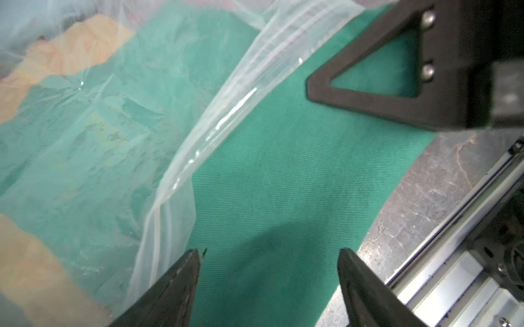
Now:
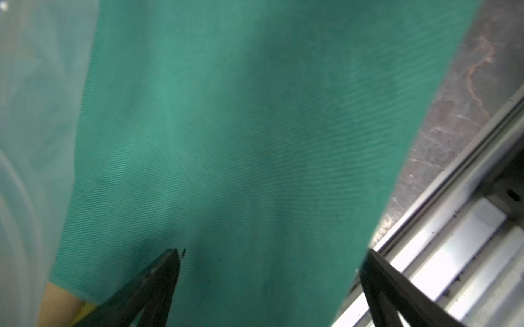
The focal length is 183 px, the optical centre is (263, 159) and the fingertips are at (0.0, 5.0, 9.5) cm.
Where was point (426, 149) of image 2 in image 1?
[425, 206]
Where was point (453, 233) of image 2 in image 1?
[444, 278]
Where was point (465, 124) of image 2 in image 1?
[455, 190]
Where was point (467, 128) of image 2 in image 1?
[456, 193]
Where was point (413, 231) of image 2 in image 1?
[414, 273]
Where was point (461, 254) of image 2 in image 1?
[450, 295]
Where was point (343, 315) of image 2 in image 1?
out of view
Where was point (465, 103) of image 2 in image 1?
[455, 173]
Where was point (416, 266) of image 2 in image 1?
[415, 302]
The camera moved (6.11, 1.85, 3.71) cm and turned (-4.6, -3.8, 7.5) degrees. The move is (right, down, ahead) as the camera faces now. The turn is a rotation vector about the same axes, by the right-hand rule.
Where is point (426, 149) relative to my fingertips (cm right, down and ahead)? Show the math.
In image 1: (425, 206)
Lens distortion: small
Corrected for the turn = (425, 206) rotated by (4.6, 3.8, -7.5) degrees = (450, 170)
Disparity in x = 450 - 426 = 24 px
Pixels from centre = 450 - 263 = 187 px
Depth = (focal length * move right - pixels from centre * move ahead) / disparity = (183 * 6.11 - 187 * 3.71) / 24 = (1118.13 - 693.77) / 24 = 424.36 / 24 = 17.7 cm
Right of the camera = (x - centre x) * depth / focal length = (426 - 263) * 17.7 / 183 = 15.8 cm
Down from the camera = (y - centre y) * depth / focal length = (149 - 159) * 17.7 / 183 = -1.0 cm
From the fingertips = (right, down, depth) - fingertips = (15.8, -1.0, 17.7) - (0.0, 5.0, 9.5) = (15.8, -6.0, 8.2) cm
Between the fingers? no
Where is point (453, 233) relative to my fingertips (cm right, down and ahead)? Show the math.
In image 1: (444, 278)
Lens distortion: small
Corrected for the turn = (444, 278) rotated by (4.6, 3.8, -7.5) degrees = (475, 240)
Disparity in x = 475 - 453 = 22 px
Pixels from centre = 475 - 263 = 212 px
Depth = (focal length * move right - pixels from centre * move ahead) / disparity = (183 * 6.11 - 212 * 3.71) / 22 = (1118.13 - 786.52) / 22 = 331.61 / 22 = 15.1 cm
Right of the camera ≈ 15.7 cm
Down from the camera ≈ 5.8 cm
From the fingertips = (right, down, depth) - fingertips = (15.7, 5.8, 15.1) - (0.0, 5.0, 9.5) = (15.7, 0.8, 5.6) cm
Between the fingers? no
